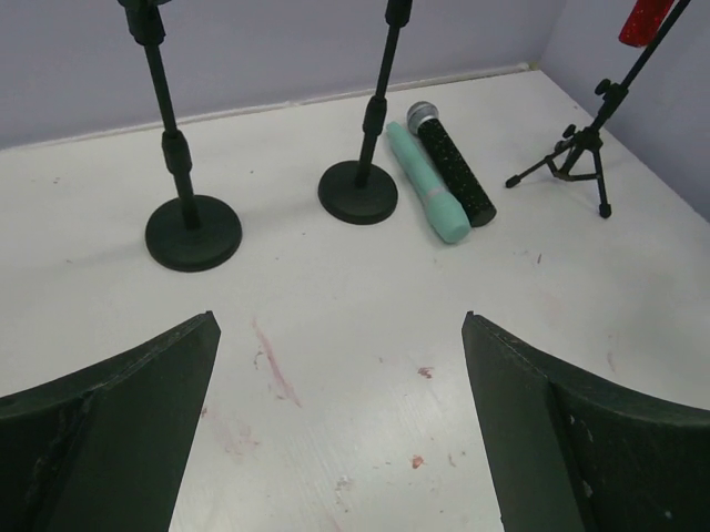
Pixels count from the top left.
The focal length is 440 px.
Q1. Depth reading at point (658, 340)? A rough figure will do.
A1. 21 inches or so.

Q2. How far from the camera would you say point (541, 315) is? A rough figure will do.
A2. Roughly 21 inches from the viewpoint.

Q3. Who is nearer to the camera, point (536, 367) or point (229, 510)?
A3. point (536, 367)

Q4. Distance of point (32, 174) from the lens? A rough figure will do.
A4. 21 inches.

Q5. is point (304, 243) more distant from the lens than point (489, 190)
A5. nope

